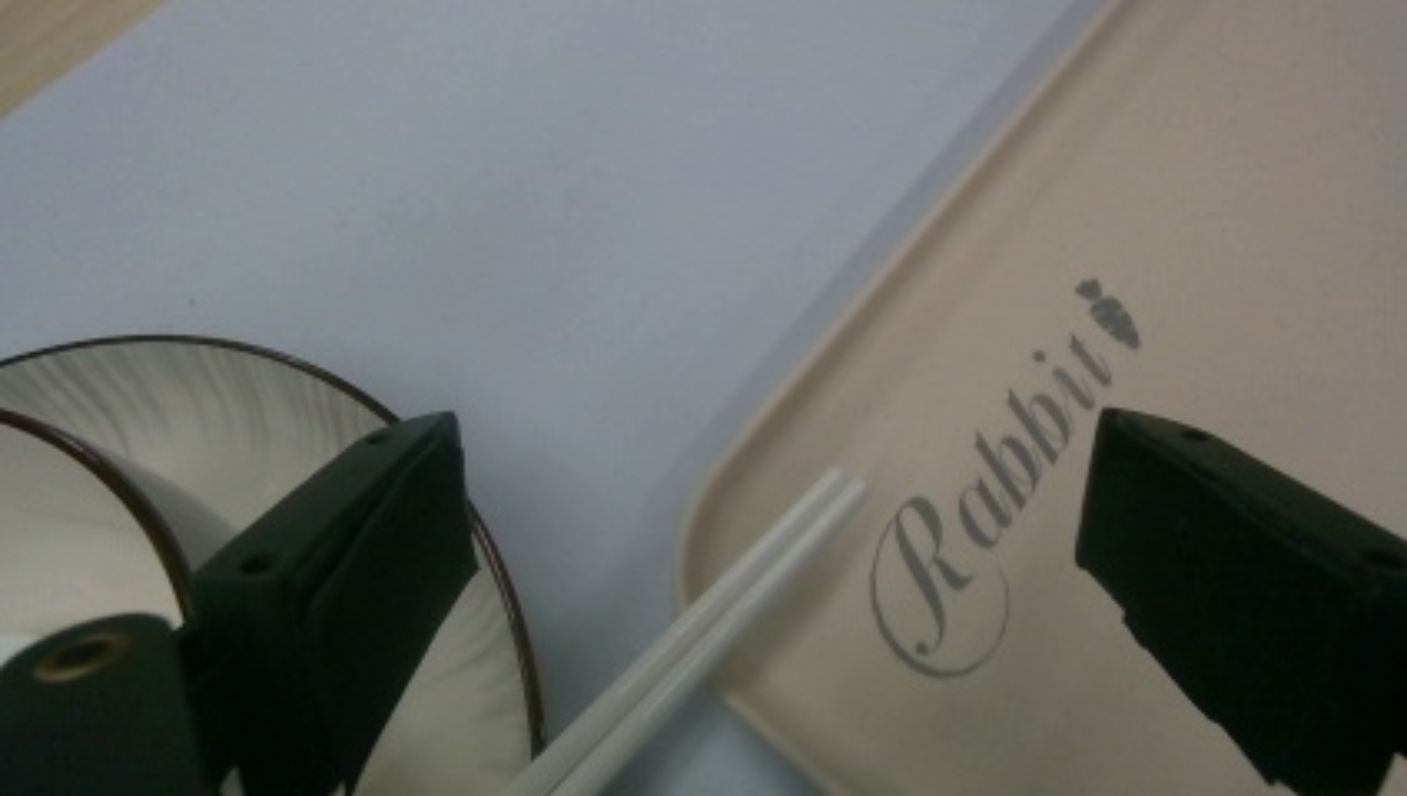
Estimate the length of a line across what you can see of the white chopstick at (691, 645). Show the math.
Actual span ≈ 1.1 cm
Opposite edges: (671, 625), (711, 665)
Span in the image = √((711 - 671)² + (665 - 625)²) = 57 px
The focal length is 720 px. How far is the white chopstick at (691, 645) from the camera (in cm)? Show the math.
Distance = focal length × actual span / span in the image = 720 × 1.1 / 57 = 13.9 cm
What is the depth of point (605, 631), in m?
0.16
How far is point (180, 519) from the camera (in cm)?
9.8
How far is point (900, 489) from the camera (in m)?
0.16
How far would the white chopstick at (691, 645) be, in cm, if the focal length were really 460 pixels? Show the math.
Distance = focal length × actual span / span in the image = 460 × 1.1 / 57 = 8.9 cm
